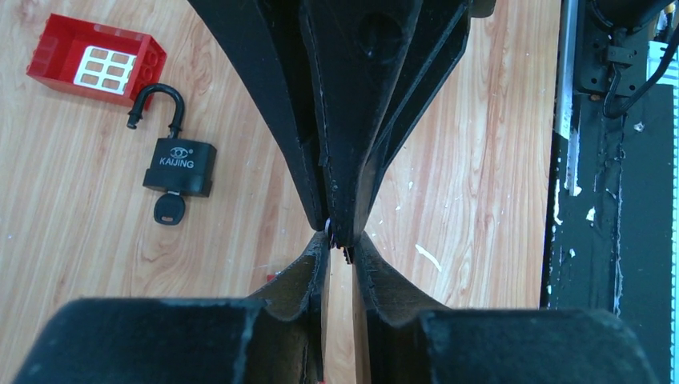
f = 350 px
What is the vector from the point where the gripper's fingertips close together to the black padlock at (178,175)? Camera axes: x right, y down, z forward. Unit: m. (-0.147, -0.035, 0.155)
